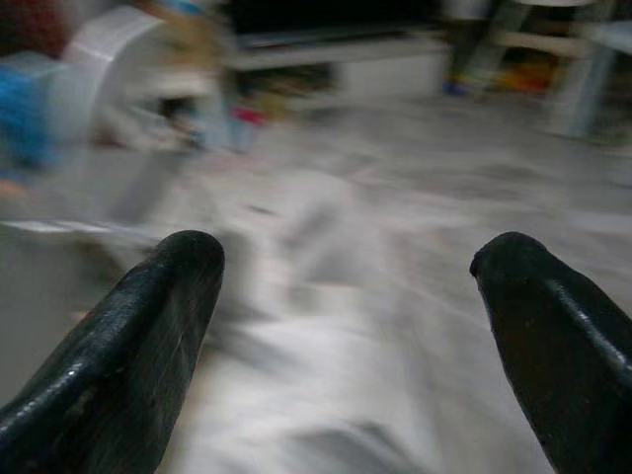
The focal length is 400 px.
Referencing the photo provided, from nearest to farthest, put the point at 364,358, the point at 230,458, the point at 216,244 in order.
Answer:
the point at 216,244 → the point at 230,458 → the point at 364,358

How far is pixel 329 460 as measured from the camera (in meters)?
0.810

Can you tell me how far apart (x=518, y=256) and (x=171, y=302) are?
0.231ft

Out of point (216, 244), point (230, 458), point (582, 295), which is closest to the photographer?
point (582, 295)

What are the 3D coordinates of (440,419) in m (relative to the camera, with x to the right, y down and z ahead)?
(0.270, 0.399, 0.852)

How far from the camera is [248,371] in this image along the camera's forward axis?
3.127 ft

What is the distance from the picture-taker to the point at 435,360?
0.944m

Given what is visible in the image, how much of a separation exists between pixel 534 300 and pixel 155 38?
972 mm

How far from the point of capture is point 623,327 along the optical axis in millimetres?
61

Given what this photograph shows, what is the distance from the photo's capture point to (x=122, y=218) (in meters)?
0.834

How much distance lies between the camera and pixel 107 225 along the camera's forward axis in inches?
32.02

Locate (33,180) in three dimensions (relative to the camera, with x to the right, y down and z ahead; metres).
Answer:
(-0.661, -0.122, 0.941)

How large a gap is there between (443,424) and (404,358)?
0.162 m

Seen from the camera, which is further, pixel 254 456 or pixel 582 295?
pixel 254 456

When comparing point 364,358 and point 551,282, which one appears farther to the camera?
point 364,358

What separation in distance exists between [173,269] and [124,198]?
89.7 cm

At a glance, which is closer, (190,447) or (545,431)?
(545,431)

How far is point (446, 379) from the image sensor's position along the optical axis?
0.909 meters

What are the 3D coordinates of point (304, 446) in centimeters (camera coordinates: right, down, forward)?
(-2.0, 44.5, 83.0)

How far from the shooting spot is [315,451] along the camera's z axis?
2.696 feet

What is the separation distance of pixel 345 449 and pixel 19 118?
1026mm

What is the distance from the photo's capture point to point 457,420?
84.9 centimetres

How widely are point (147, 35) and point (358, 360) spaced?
0.847m
